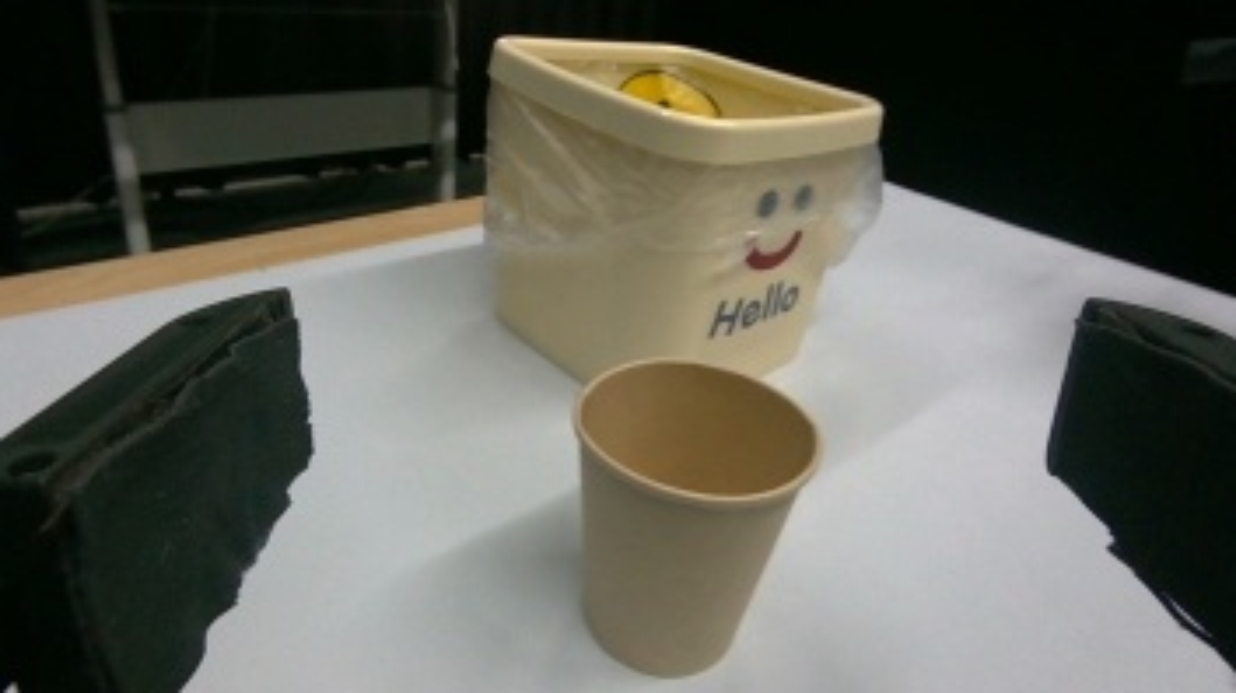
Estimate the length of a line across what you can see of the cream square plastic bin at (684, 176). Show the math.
True size ≈ 20.2 cm
Edges: (489, 205), (867, 224)
Apparent size = sqrt((867 - 489)^2 + (224 - 205)^2) = 378 px
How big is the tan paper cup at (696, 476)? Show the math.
True size ≈ 9.8 cm
Edges: (696, 365), (696, 670)
Apparent size = 670 - 365 = 305 px
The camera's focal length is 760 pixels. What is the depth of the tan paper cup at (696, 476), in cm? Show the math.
Distance = focal length * true size / apparent size = 760 * 9.8 / 305 = 24.4 cm
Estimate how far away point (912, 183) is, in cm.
96.2
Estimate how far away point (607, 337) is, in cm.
37.1
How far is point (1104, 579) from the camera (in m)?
0.31
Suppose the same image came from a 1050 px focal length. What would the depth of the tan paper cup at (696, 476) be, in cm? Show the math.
Distance = focal length * true size / apparent size = 1050 * 9.8 / 305 = 33.7 cm
